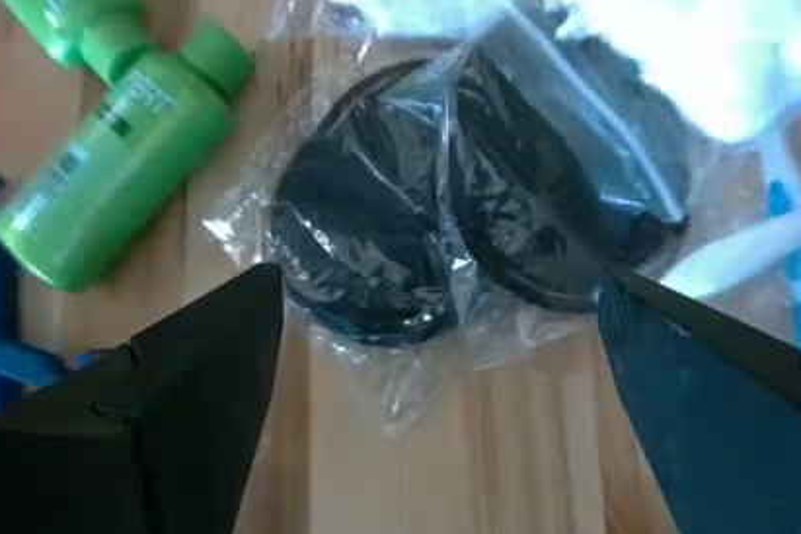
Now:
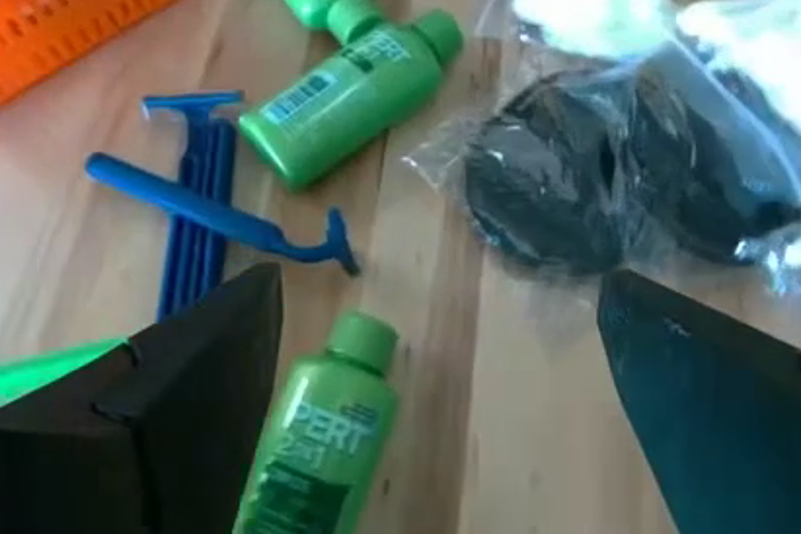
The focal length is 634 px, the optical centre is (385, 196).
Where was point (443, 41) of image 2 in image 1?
[221, 67]
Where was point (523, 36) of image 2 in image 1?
[331, 25]
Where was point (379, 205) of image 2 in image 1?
[185, 285]
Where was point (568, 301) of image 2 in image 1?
[409, 371]
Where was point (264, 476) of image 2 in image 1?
out of view
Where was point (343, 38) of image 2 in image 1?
[106, 78]
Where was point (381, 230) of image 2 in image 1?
hidden
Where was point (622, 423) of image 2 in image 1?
[482, 511]
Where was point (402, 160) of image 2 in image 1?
[202, 223]
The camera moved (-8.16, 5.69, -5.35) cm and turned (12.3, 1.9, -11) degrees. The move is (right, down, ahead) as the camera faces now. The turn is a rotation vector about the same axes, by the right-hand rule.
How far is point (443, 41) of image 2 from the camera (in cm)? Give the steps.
Same point in image 1: (221, 67)
Lens distortion: small
Corrected for the turn = (221, 67) rotated by (-12.3, -1.9, 11) degrees = (217, 173)
Parallax in x = 217 - 443 = -226 px
Pixels from centre = 217 - 385 = -168 px
Depth = (focal length × move right - pixels from centre × move ahead) / parallax = (634 × (-8.16) - (-168) × (-5.35)) / (-226) = (-5173.44 - 898.8) / (-226) = -6072.24 / (-226) = 26.9 cm
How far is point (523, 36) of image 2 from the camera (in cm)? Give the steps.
Same point in image 1: (331, 25)
Lens distortion: small
Corrected for the turn = (331, 25) rotated by (-12.3, -1.9, 11) degrees = (332, 155)
Parallax in x = 332 - 523 = -191 px
Pixels from centre = 332 - 385 = -53 px
Depth = (focal length × move right - pixels from centre × move ahead) / parallax = (634 × (-8.16) - (-53) × (-5.35)) / (-191) = (-5173.44 - 283.55) / (-191) = -5456.99 / (-191) = 28.6 cm
